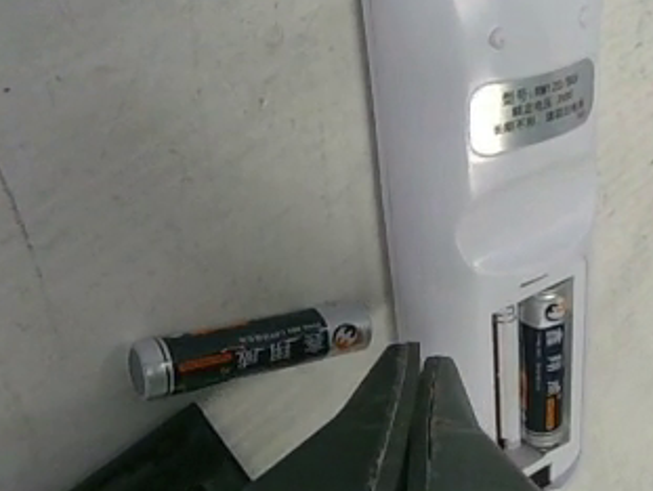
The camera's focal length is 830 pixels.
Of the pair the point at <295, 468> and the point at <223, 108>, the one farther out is the point at <223, 108>.
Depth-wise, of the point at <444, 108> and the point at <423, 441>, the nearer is the point at <423, 441>.
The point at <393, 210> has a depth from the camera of fifteen centimetres.
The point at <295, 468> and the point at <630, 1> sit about thirteen centimetres from each other.
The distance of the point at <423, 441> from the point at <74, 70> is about seven centimetres.
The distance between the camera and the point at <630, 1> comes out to seventeen centimetres.
